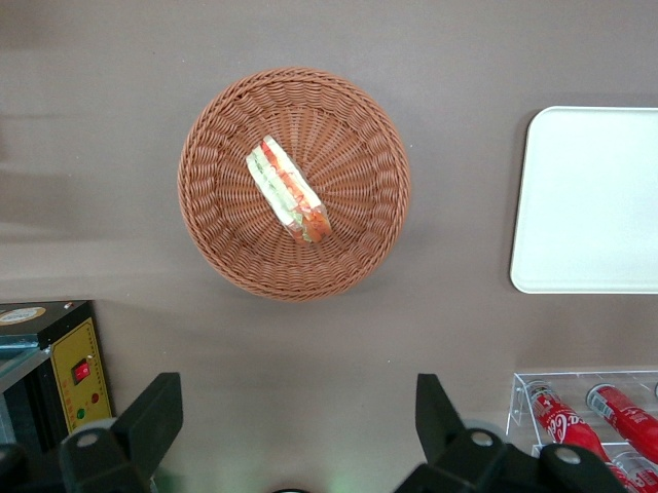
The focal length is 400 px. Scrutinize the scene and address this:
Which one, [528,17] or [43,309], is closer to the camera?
[528,17]

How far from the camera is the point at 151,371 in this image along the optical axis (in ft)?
2.03

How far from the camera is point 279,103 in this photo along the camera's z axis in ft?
1.69

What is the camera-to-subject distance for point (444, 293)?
600 millimetres

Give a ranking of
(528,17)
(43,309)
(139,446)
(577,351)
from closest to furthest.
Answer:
1. (139,446)
2. (528,17)
3. (43,309)
4. (577,351)

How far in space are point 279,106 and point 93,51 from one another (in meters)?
0.25

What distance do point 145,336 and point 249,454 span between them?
0.26 m

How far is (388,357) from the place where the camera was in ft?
2.05

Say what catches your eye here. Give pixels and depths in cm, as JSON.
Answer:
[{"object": "basket", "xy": [211, 241], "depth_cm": 52.6}, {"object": "sandwich", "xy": [289, 190], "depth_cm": 45.3}]

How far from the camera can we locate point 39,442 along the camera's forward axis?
490 millimetres

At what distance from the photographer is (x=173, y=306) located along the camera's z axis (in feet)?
1.95

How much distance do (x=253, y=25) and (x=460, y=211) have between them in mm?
371

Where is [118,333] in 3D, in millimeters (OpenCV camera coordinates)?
(-323, 124, 602)

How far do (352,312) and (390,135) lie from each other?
26.4 cm

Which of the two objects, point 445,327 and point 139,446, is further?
point 445,327

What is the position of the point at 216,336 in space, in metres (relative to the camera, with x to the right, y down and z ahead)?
(-0.176, 0.129, 0.608)

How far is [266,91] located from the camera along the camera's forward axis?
49.2cm

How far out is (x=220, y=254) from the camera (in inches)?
20.88
